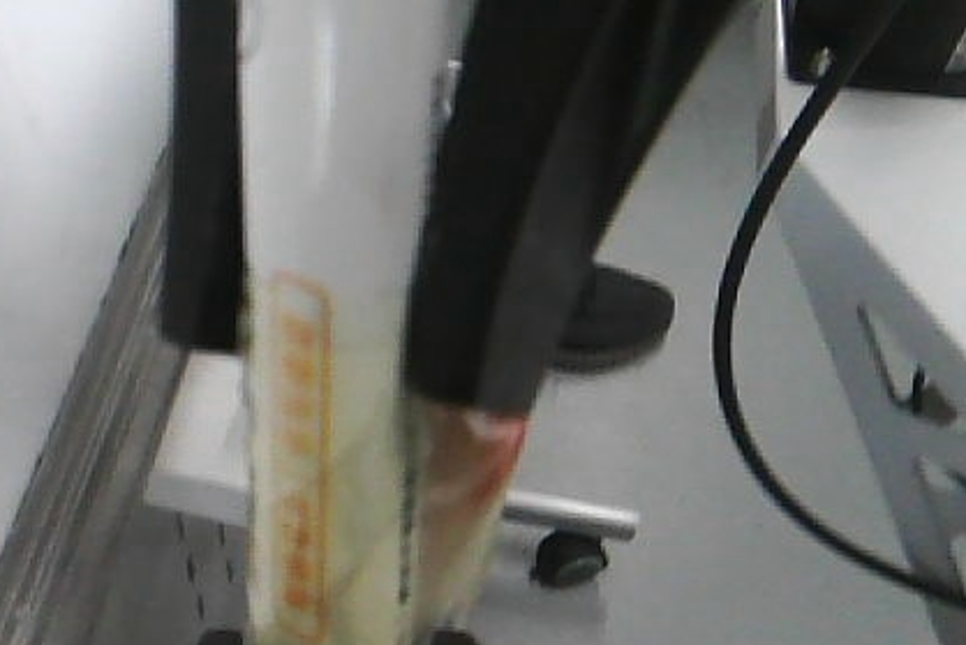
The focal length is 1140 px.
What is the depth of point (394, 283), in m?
0.09
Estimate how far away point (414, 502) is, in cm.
10.3
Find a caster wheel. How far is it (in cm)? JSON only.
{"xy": [569, 558], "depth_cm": 117.0}
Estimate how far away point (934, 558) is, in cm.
48.7
